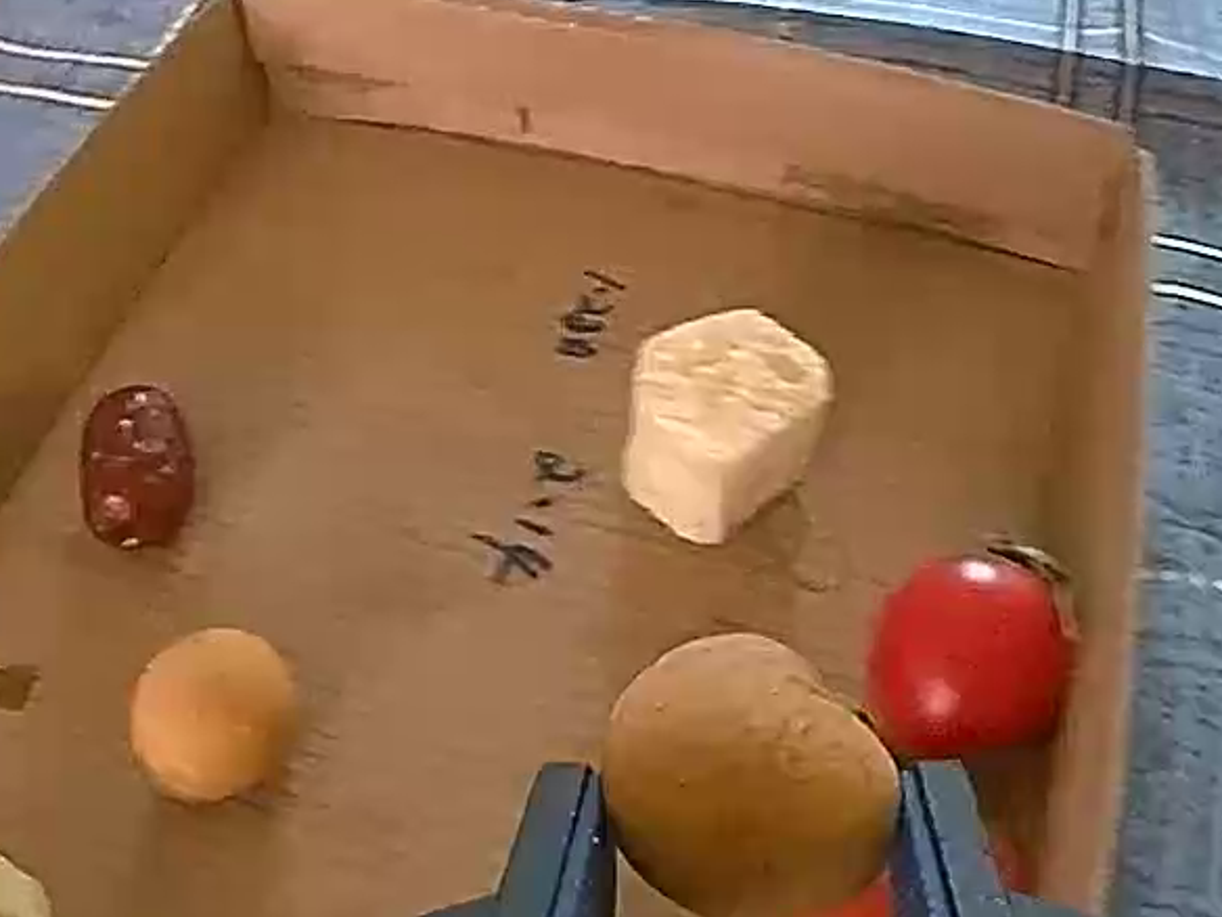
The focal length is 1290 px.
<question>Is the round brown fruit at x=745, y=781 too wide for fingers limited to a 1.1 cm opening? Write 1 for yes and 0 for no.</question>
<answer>1</answer>
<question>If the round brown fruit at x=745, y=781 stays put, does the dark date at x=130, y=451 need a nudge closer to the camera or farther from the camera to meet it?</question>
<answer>closer</answer>
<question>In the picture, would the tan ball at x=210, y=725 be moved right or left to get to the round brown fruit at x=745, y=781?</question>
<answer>right</answer>
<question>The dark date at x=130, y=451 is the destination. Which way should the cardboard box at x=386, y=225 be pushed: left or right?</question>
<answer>left</answer>
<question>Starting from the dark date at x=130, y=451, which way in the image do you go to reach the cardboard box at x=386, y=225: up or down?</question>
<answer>up</answer>
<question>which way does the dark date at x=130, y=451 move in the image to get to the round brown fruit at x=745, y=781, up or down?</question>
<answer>down</answer>
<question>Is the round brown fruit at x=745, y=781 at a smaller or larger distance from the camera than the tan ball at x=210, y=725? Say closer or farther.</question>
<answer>closer</answer>
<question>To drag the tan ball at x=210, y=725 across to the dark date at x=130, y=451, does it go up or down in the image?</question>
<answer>up</answer>
